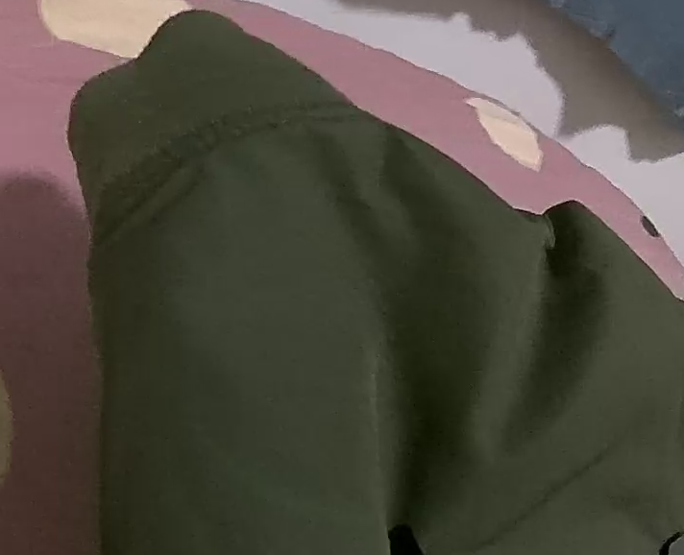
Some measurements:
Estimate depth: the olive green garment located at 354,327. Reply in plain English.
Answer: Depth: 4.6 in.
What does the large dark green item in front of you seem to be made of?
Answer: Woven fabric
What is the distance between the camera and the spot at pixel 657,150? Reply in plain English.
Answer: About 40.4 in.
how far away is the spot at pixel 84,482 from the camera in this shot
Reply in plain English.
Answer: Looks like 6.0 in.
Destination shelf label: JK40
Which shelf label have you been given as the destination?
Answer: Shelf JK40
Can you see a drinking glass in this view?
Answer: No, there is no drinking glass in view.
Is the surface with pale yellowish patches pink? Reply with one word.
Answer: Yes
